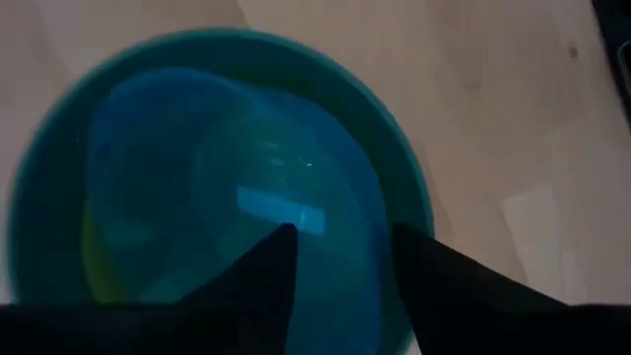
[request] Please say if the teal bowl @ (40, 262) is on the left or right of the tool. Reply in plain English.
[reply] To line up with the teal bowl @ (40, 262), the gripper must shift left.
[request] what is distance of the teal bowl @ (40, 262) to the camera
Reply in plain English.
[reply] The teal bowl @ (40, 262) has a depth from the camera of 11.7 cm.
